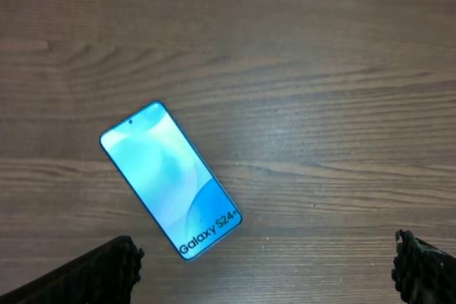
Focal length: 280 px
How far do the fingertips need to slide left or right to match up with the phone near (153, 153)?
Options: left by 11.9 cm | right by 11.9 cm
left by 11.9 cm
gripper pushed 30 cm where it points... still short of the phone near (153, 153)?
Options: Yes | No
No
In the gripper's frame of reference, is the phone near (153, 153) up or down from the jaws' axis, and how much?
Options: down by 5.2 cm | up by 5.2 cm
down by 5.2 cm
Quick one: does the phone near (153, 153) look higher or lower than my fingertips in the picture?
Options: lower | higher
higher
